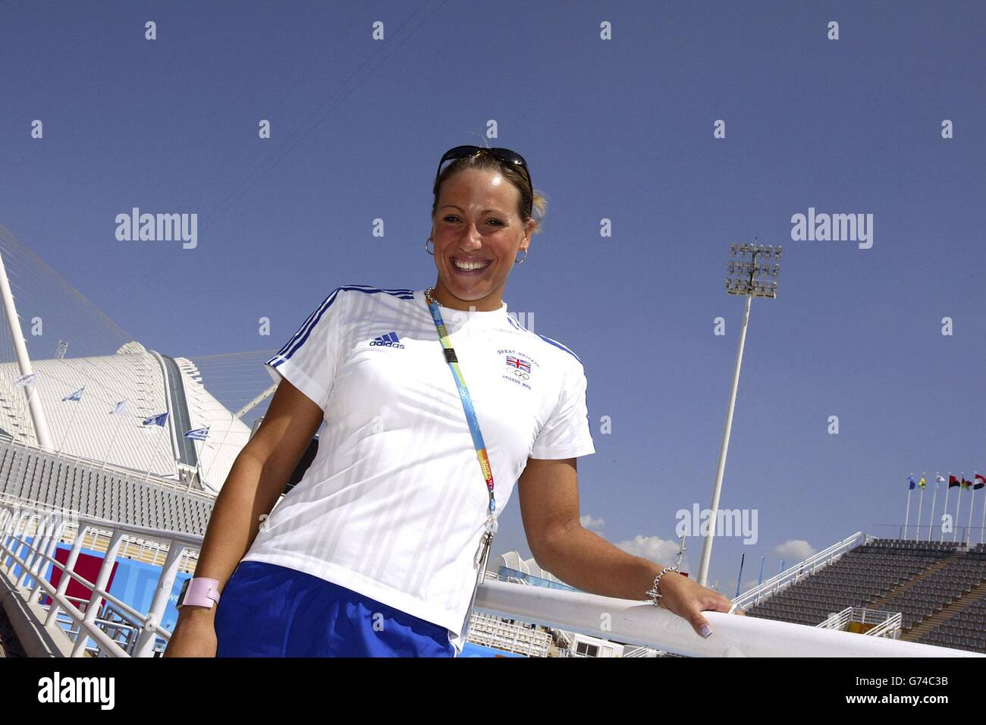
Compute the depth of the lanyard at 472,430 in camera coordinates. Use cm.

193.7

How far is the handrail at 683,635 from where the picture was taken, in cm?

178.1

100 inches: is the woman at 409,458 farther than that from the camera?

no

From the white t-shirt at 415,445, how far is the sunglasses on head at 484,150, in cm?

52.6

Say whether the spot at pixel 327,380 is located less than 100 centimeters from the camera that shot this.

no

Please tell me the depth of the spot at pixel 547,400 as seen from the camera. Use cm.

207.1

